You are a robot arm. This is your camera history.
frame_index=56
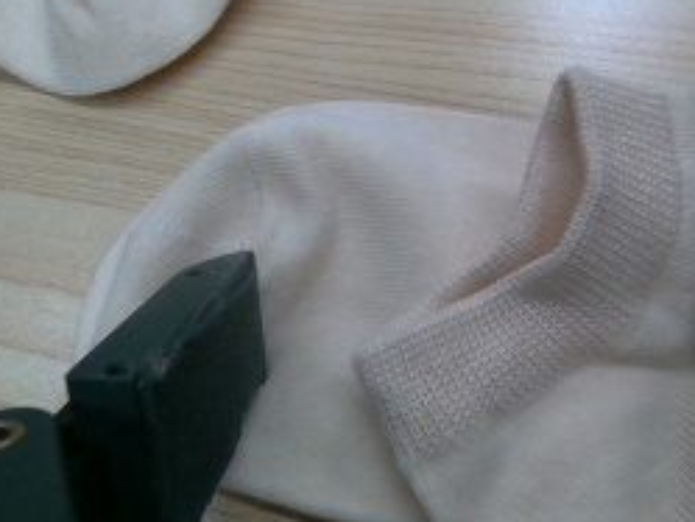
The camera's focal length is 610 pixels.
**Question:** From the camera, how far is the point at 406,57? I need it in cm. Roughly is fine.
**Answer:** 14

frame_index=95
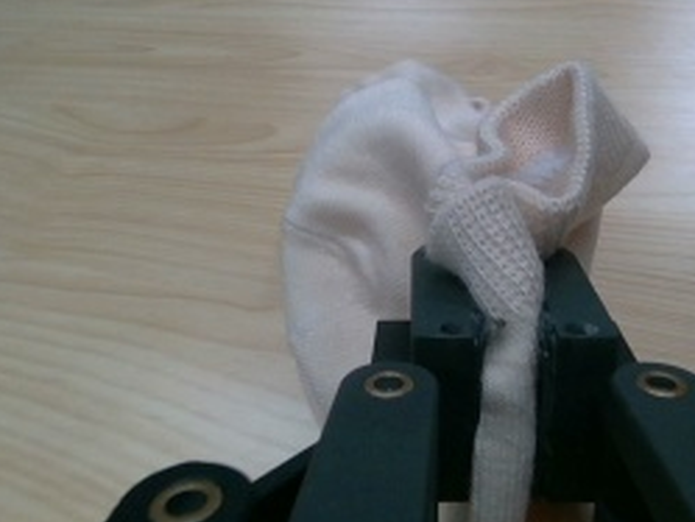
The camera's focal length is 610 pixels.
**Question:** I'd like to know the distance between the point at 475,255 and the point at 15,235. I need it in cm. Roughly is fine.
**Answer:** 26

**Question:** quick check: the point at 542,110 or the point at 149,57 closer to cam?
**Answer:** point at 542,110

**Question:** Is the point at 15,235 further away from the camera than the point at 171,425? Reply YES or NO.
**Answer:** YES.

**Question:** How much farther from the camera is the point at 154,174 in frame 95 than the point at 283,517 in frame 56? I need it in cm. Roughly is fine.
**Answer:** 20

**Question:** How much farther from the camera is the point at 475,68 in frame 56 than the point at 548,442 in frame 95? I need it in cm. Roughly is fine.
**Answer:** 6

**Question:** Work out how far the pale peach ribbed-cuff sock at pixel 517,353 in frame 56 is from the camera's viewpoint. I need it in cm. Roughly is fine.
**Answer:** 8

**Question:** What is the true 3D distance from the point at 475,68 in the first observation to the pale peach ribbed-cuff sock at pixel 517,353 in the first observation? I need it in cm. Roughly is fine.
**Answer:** 8

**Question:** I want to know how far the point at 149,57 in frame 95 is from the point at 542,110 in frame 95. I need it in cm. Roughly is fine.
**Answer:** 32

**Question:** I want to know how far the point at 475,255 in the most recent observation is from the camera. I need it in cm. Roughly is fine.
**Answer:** 9

